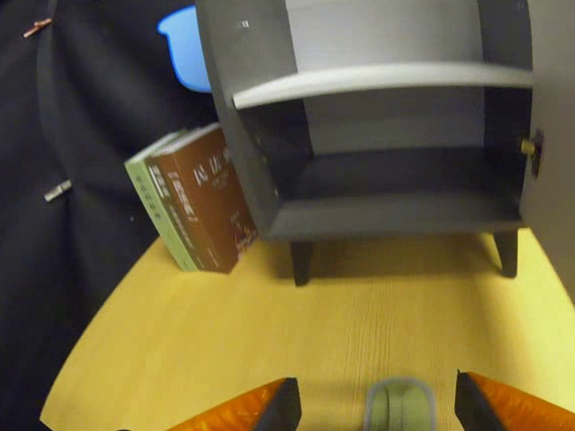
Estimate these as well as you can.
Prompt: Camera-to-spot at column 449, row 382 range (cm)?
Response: 30.4

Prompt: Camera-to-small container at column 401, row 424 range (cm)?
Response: 28.1

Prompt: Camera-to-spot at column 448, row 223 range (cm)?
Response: 38.7

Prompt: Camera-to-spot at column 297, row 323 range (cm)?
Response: 47.1

